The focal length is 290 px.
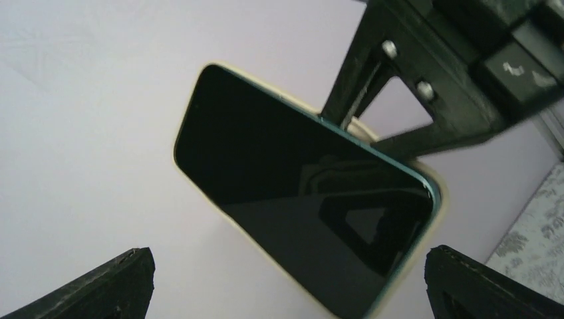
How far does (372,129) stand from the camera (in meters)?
0.47

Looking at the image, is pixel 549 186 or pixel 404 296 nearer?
pixel 404 296

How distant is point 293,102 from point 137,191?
1.049 feet

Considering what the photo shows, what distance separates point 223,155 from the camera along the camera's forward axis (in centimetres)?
16.2

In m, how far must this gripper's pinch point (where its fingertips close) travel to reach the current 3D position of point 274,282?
0.36

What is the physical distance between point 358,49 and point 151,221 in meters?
0.36

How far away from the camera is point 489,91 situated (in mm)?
84

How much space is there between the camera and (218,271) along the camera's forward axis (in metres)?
0.41

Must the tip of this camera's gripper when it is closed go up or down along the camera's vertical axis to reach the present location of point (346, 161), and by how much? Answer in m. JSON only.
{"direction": "up", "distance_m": 0.033}

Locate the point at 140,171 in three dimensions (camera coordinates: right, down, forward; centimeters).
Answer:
(-19.0, 1.6, 38.0)

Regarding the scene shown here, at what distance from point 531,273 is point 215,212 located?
0.50 m

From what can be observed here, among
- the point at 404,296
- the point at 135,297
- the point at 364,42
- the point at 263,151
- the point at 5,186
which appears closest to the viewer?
the point at 135,297

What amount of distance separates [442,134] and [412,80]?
2.3 cm

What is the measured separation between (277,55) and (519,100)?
37.6 cm

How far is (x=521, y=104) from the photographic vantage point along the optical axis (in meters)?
0.07

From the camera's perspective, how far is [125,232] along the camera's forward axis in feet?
1.24

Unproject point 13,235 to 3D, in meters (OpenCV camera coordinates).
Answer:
(-0.329, 0.094, 0.348)

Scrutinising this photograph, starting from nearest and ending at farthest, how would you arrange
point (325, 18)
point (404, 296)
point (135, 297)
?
point (135, 297) → point (325, 18) → point (404, 296)

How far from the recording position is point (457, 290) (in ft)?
0.25

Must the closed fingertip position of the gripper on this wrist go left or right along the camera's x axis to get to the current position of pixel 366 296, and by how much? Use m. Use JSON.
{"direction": "right", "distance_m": 0.032}

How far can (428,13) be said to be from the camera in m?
0.09

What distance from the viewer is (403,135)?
10.9cm

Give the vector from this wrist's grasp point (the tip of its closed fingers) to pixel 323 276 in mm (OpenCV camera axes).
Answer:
(16, 17, 30)

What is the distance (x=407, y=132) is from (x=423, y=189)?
2.2 cm

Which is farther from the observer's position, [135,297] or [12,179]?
[12,179]

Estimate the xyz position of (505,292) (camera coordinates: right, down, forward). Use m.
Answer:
(0.047, 0.028, 0.061)

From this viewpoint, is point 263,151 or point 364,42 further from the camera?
point 263,151
